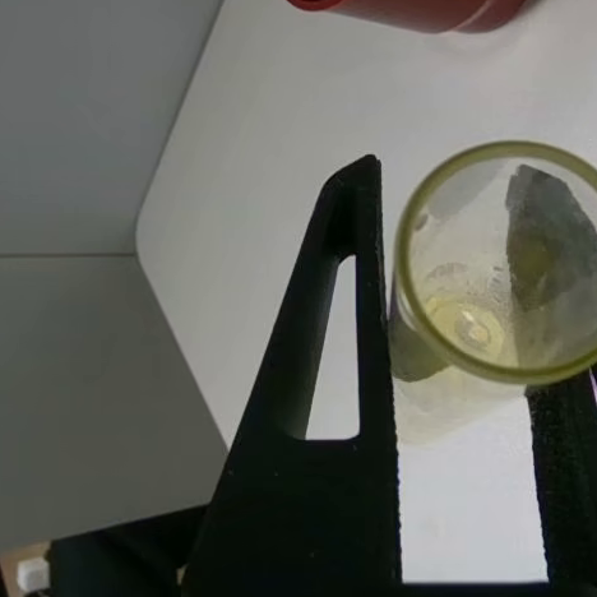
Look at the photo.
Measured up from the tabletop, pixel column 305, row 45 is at 0.0 centimetres.
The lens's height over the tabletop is 26.8 centimetres.
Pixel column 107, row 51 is 6.6 centimetres above the tabletop.
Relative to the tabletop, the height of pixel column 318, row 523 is 22.4 centimetres.
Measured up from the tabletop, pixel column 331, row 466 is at 22.0 centimetres.
